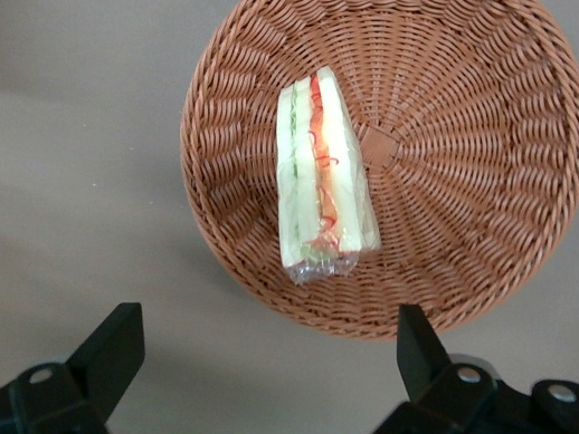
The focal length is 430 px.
### Looking at the gripper, is the round reddish-brown wicker basket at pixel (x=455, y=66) off to its left or its right?
right

### After going 0.1 m forward, am I still short of the round reddish-brown wicker basket? Answer yes or no.
yes

